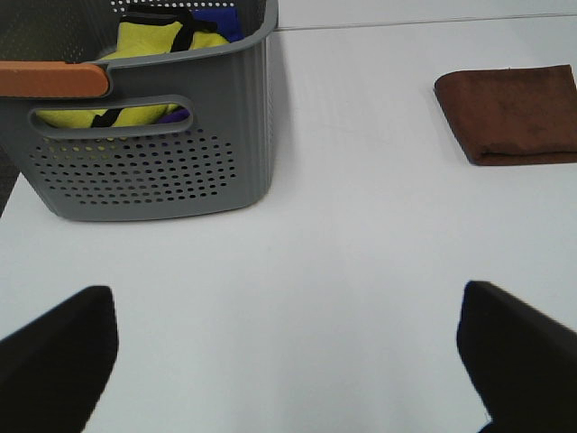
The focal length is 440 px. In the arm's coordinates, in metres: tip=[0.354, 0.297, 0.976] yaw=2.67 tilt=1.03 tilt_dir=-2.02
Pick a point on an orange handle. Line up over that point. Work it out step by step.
Orange handle: pixel (54, 79)
Where the gripper would land: below the image
Offset right in the image ≈ -0.151 m
Offset up in the image ≈ 0.188 m
Image right, in the arm's axes = (cos(yaw), sin(yaw)) = (cos(2.67), sin(2.67)) = (-0.891, 0.454)
Image up, in the arm's axes = (-sin(yaw), cos(yaw)) = (-0.454, -0.891)
Move = offset right × image right + offset up × image up = -0.151 × (-0.891, 0.454) + 0.188 × (-0.454, -0.891) = (0.049, -0.236) m
New position = tip + move = (0.354, 0.297) + (0.049, -0.236) = (0.403, 0.061) m
Distance to move = √(0.049² + (-0.236)²) = 0.241 m
Already lined up (within 0.02 m)? 0.241 ≥ 0.02, so no
